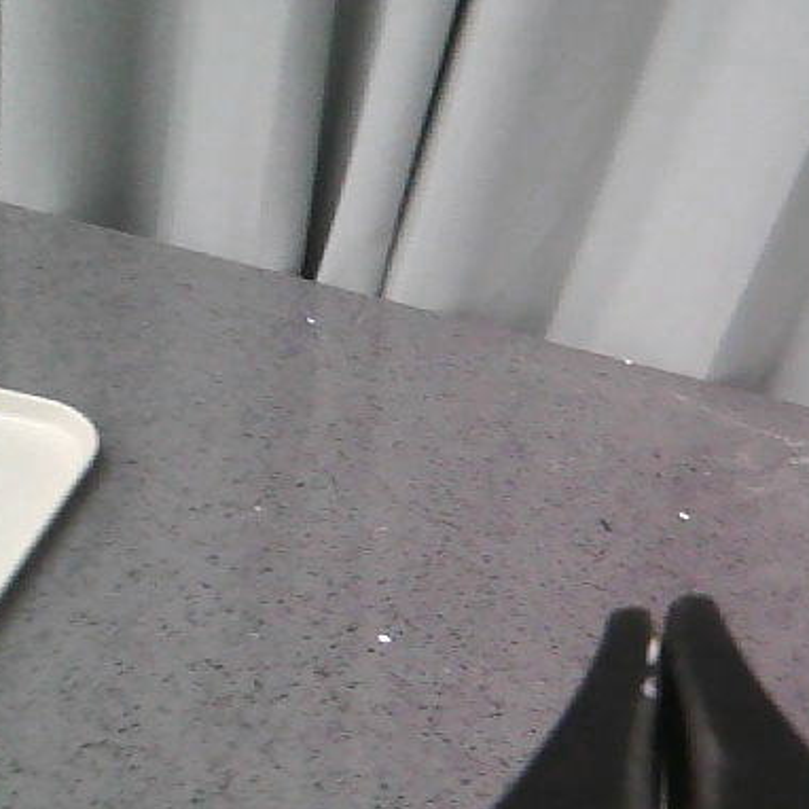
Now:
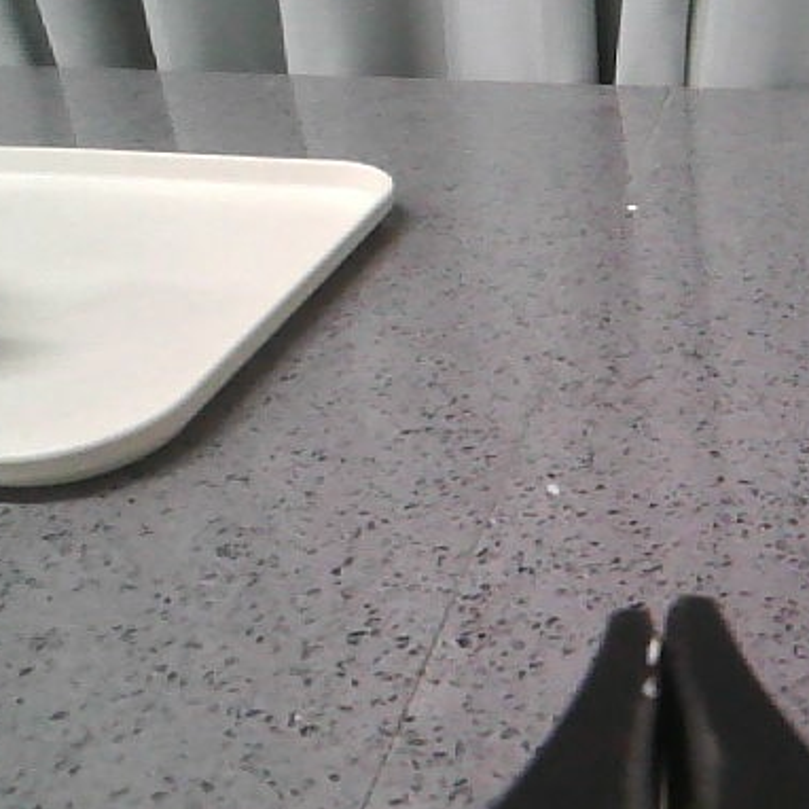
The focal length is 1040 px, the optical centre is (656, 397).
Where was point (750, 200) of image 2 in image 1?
[405, 476]
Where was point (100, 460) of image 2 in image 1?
out of view
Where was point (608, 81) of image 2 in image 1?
[314, 267]
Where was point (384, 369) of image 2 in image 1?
[69, 669]
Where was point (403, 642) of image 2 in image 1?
out of view
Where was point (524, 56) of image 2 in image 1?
[239, 240]
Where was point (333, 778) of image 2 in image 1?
out of view
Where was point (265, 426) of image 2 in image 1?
out of view
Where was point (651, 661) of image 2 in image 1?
on the gripper
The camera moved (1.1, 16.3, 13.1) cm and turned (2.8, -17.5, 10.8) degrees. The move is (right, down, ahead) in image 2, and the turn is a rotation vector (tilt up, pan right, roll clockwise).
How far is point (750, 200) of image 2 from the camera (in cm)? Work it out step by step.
In image 1: (405, 476)
Lens distortion: small
Corrected for the turn = (405, 476) rotated by (-2.8, 17.5, -10.8) degrees = (749, 540)
Disparity in y = 540 - 200 = 340 px
Pixels from centre = 540 - 397 = 143 px
Depth = (focal length × move down - pixels from centre × move ahead) / disparity = (1040 × 16.3 - 143 × 13.1) / 340 = (16952 - 1873.3) / 340 = 15078.7 / 340 = 44.3 cm
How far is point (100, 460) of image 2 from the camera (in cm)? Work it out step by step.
In image 1: out of view, so can't triangulate
Depth by eye ≈ 25.6 cm
